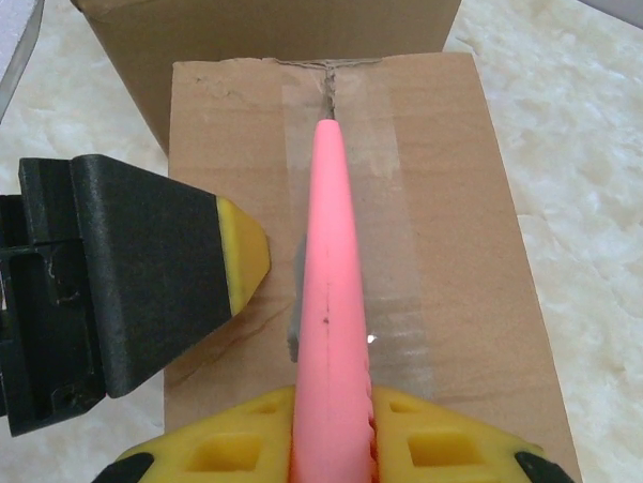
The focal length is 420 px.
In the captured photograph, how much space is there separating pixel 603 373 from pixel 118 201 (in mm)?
353

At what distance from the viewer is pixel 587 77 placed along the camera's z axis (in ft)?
1.310

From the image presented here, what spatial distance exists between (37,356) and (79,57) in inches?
14.18

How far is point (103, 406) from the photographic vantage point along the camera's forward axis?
0.283m

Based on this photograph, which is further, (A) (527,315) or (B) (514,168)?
(B) (514,168)

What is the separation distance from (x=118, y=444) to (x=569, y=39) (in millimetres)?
526

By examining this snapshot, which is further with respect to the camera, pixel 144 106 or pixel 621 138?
pixel 621 138

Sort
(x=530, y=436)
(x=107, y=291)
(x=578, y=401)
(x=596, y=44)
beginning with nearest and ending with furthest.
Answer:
(x=107, y=291)
(x=530, y=436)
(x=578, y=401)
(x=596, y=44)

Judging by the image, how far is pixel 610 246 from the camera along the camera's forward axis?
0.344m

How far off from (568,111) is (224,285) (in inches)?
15.26

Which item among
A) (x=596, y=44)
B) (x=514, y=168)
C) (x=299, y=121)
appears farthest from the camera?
(x=596, y=44)

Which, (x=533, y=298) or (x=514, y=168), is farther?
(x=514, y=168)

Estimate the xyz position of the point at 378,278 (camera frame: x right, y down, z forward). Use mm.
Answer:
(21, 14, 153)

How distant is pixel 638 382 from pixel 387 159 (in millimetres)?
292

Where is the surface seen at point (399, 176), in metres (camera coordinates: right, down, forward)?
(0.031, -0.026, 0.167)

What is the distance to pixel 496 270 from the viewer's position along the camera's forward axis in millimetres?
157

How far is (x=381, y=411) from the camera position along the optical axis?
0.253 feet

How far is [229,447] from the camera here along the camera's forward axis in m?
0.067

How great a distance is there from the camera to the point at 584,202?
14.01 inches

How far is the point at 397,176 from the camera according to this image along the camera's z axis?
167 mm

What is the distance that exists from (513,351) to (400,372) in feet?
0.139

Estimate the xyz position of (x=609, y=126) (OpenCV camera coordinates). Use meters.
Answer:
(0.267, -0.106, 0.383)

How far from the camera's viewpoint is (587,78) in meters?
0.399
